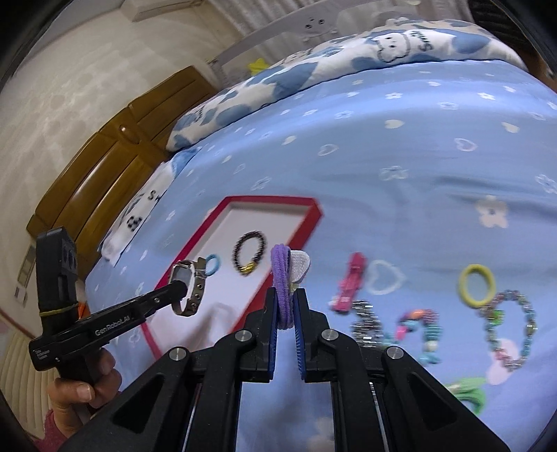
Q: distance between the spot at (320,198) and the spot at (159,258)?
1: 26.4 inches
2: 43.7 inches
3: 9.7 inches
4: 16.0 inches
4: 16.0 inches
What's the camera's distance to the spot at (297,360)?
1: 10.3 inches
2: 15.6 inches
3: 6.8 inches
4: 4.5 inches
3: 6.8 inches
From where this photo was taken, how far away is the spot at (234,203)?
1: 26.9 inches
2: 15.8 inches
2: 15.8 inches
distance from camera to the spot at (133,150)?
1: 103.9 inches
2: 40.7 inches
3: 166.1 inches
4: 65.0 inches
2: 40.7 inches
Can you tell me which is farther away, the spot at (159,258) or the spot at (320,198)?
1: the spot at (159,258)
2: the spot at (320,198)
1: the spot at (159,258)
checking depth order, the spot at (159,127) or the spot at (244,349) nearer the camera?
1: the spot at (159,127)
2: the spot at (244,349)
2: the spot at (244,349)
